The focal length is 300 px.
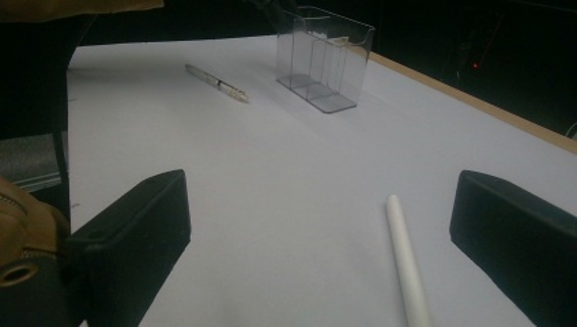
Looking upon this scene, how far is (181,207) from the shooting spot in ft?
0.28

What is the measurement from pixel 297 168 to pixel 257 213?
0.230 ft

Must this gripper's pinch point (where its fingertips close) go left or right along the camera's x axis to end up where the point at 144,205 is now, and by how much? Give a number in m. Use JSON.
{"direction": "left", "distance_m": 0.042}

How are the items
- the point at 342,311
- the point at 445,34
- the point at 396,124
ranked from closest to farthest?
1. the point at 342,311
2. the point at 396,124
3. the point at 445,34

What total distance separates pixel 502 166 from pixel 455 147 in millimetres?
50

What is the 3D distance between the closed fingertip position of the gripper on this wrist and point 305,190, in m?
0.15

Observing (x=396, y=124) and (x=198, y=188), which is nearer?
(x=198, y=188)

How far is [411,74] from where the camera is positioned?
0.58 metres

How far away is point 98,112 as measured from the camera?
1.094ft

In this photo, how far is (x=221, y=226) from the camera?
8.65 inches

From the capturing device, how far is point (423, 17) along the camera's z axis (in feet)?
5.33

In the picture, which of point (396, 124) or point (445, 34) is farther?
point (445, 34)

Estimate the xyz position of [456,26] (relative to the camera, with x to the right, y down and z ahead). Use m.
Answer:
(1.009, -0.819, 1.760)

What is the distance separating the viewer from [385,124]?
1.223 feet

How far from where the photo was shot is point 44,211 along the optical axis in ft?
0.84

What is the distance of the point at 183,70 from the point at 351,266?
0.39 m

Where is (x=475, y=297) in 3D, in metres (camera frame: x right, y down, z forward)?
(0.122, 0.088, 0.192)

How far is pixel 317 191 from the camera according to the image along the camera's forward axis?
0.855ft

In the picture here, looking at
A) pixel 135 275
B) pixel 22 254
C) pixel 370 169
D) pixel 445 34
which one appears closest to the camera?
pixel 135 275

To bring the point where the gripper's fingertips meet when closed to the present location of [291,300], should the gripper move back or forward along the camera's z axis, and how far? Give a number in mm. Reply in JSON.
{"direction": "forward", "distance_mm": 67}

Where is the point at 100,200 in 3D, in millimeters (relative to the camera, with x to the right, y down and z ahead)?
(-146, 29, 228)

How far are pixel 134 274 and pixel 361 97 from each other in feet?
1.36

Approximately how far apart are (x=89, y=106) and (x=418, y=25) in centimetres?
176.0

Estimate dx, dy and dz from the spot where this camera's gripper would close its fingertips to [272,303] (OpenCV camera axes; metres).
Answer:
(-0.018, 0.077, 0.064)

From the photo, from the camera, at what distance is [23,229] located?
19.8 centimetres

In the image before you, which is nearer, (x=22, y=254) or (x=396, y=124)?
(x=22, y=254)

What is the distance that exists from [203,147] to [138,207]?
0.24m
